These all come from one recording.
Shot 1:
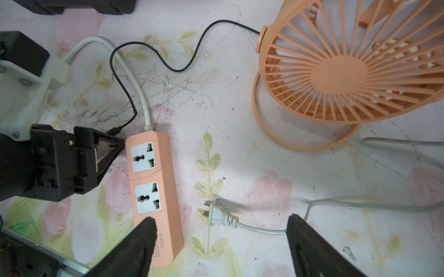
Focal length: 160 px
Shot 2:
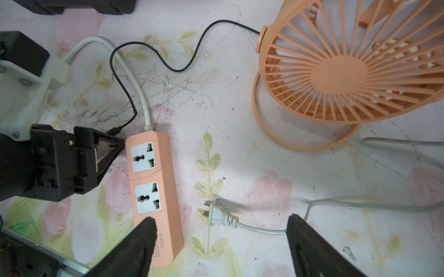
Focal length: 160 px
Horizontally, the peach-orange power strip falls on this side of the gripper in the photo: left
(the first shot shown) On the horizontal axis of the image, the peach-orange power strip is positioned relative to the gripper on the left.
